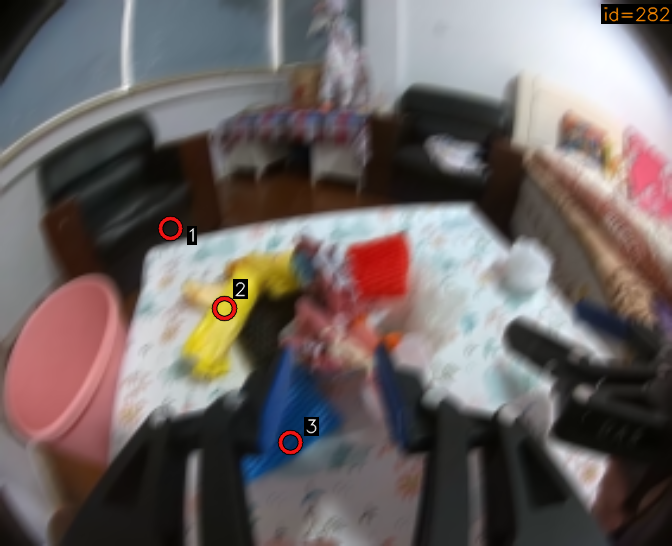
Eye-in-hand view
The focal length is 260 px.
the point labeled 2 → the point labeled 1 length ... 1102 millimetres
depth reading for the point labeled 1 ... 1012 millimetres
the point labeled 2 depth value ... 189 millimetres
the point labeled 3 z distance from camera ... 139 millimetres
